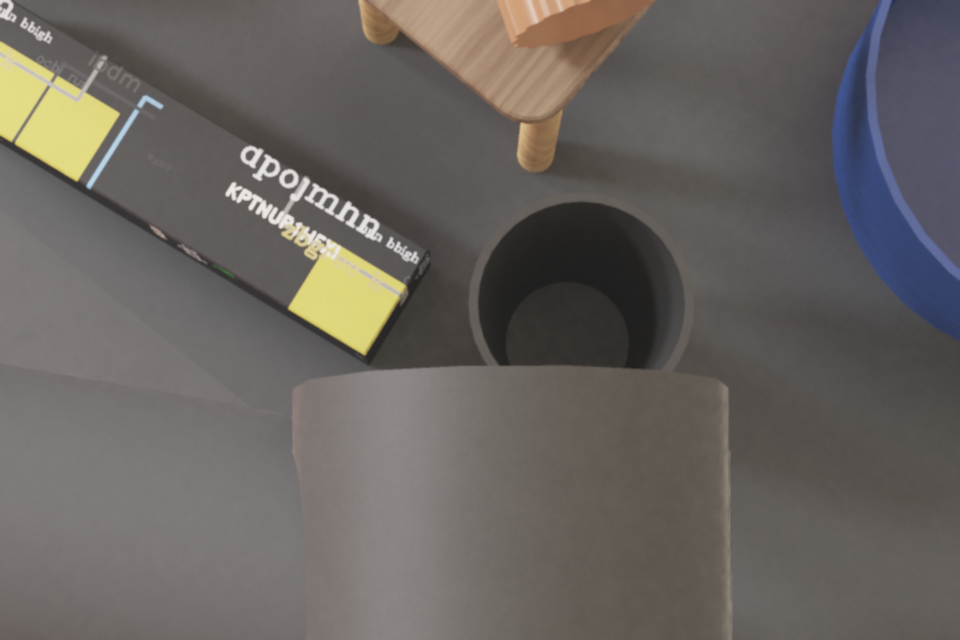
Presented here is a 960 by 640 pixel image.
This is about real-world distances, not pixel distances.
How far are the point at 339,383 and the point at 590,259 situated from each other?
0.494m

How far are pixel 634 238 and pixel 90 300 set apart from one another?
0.710ft

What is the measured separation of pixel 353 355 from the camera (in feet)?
3.014

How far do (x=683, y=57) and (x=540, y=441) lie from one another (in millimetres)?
571

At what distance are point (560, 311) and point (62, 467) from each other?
50.5 cm

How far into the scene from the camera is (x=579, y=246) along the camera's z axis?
87.4 centimetres

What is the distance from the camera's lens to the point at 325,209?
0.893 m

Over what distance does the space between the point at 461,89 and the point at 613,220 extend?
129 mm

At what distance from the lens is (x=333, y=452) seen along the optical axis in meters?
0.400

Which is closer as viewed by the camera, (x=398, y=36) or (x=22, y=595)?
(x=22, y=595)

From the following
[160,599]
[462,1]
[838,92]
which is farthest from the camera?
[838,92]

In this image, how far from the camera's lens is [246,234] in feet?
2.926

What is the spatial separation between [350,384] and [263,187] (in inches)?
19.80

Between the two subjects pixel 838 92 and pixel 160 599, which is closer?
pixel 160 599

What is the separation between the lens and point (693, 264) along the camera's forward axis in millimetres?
931

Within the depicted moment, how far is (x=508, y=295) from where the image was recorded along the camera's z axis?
35.13 inches

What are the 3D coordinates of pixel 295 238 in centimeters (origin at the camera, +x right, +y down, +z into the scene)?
(-6.6, -2.9, 89.2)

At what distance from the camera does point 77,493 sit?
426 millimetres

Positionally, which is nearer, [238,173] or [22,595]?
[22,595]

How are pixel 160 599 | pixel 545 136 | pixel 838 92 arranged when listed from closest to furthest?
pixel 160 599 → pixel 545 136 → pixel 838 92

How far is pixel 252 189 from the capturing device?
0.894 metres

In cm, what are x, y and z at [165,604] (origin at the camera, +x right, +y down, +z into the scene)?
(-5.2, 4.7, 41.5)

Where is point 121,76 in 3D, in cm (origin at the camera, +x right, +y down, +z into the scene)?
(-12.9, -8.7, 89.9)
